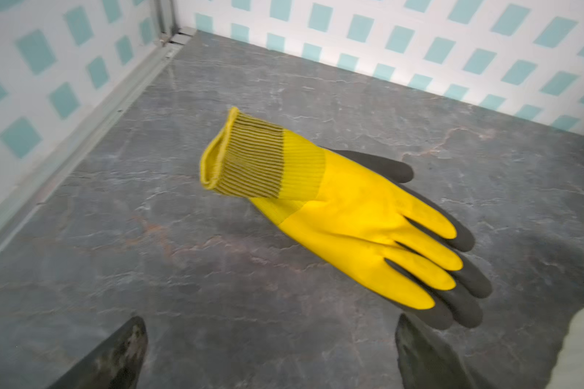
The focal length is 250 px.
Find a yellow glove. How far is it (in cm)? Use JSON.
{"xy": [335, 206], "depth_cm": 19.2}
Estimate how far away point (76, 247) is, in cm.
16.8
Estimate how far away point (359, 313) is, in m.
0.172
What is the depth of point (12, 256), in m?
0.160
